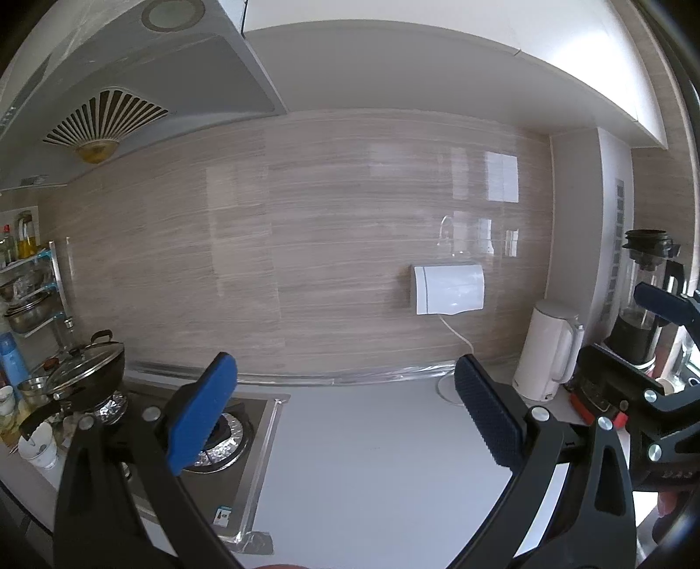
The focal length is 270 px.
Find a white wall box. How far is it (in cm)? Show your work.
Position in the image: (448, 288)
Opposite edges: (447, 264), (448, 315)
Apparent size = √((448 - 447)² + (315 - 264)²) = 51 px
Physical size ≈ 12.4 cm
Depth = focal length · physical size / apparent size = 270 · 12.4 / 51 = 65.6 cm
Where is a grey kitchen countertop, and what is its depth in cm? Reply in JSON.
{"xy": [372, 451], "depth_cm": 48.8}
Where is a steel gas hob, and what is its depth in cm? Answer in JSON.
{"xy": [219, 437], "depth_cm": 46.8}
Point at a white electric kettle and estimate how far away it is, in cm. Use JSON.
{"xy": [551, 349], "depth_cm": 48.8}
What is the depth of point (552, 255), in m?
0.64
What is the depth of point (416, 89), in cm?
42.2
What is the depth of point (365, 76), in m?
0.38
